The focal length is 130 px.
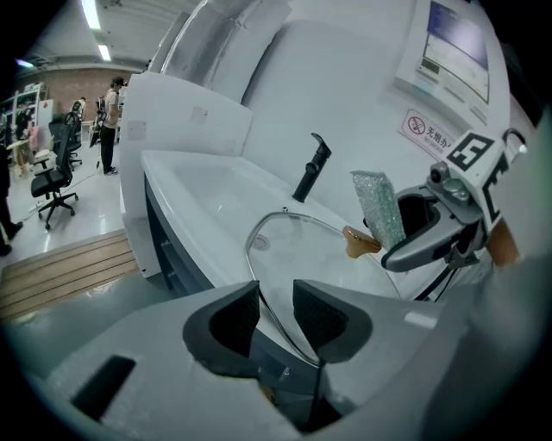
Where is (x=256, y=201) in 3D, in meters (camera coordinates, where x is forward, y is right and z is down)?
(0.425, -0.066, -0.057)

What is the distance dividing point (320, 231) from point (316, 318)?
28.2cm

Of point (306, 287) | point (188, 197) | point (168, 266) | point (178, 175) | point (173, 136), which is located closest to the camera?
point (306, 287)

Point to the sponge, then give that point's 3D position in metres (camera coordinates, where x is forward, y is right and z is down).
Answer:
(379,208), at (0.114, 0.105, -0.010)

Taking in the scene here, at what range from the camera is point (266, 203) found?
41.3cm

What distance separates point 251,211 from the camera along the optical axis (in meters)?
0.42

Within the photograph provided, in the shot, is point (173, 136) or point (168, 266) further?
point (168, 266)

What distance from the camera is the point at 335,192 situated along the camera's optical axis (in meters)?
0.44

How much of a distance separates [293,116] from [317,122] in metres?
0.11

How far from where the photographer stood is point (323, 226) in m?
0.34

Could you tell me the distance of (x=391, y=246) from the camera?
0.11m

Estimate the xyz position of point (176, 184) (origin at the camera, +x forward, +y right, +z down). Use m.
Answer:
(0.211, -0.193, -0.064)

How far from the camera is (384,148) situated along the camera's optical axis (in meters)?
0.33

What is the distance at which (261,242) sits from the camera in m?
0.31

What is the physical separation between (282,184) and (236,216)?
0.704 ft

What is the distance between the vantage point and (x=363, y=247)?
164 mm

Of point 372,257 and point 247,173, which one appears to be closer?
point 372,257

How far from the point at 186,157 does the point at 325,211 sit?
49.0cm
